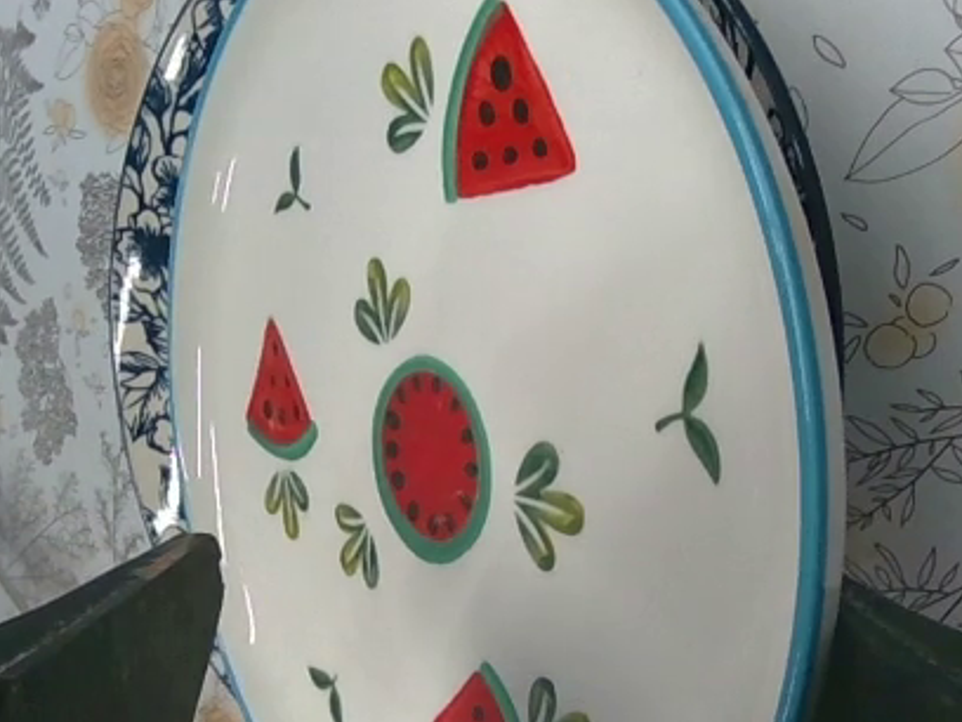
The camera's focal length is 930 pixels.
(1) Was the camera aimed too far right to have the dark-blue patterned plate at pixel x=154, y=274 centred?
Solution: yes
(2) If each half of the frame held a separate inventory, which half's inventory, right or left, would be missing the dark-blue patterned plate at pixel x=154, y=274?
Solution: right
